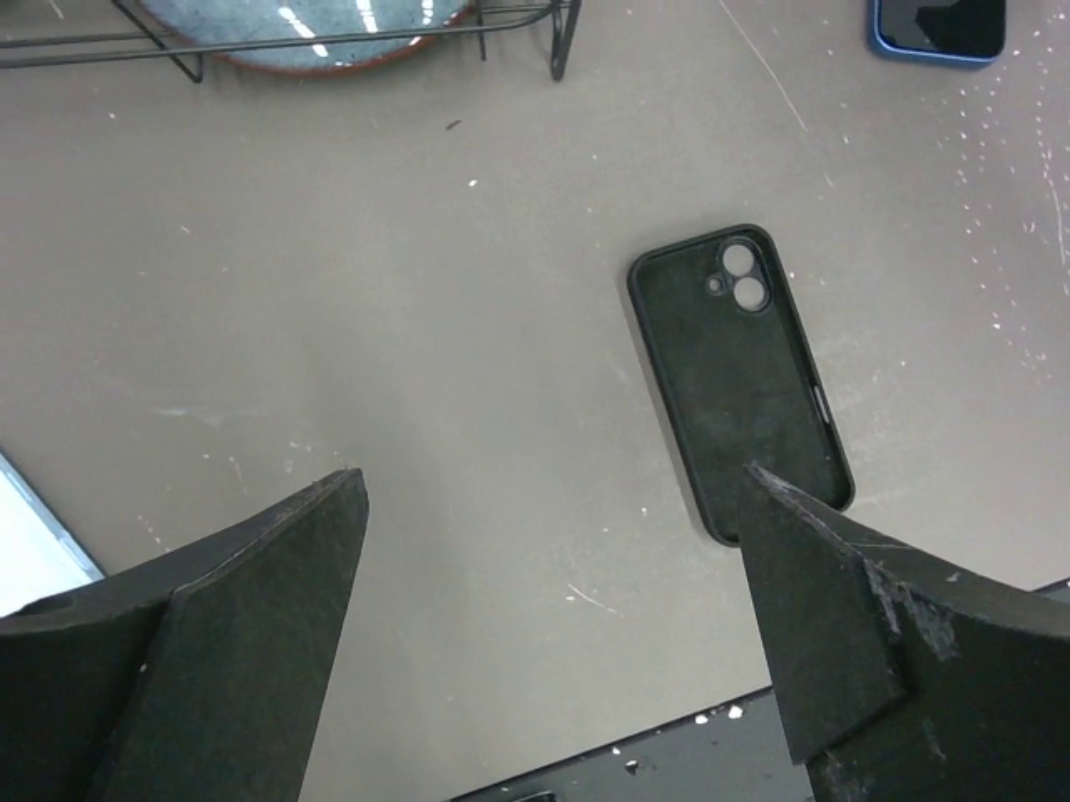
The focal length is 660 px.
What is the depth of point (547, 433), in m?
0.323
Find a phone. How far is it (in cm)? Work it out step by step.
Pixel: (945, 32)
Endpoints: (870, 34), (1005, 34)
Size in the image = 1005 - 870 = 135 px
Physical size: about 7.1 cm
Distance from the camera = focal length * physical size / size in the image = 660 * 7.1 / 135 = 34.7 cm
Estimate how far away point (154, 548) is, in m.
0.312
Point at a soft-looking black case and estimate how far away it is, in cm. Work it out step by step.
Pixel: (733, 368)
Endpoints: (666, 407), (811, 359)
Size in the image = sqrt((811 - 666)^2 + (407 - 359)^2) = 153 px
Physical size: about 7.8 cm
Distance from the camera = focal length * physical size / size in the image = 660 * 7.8 / 153 = 33.6 cm
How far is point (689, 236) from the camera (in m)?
0.333
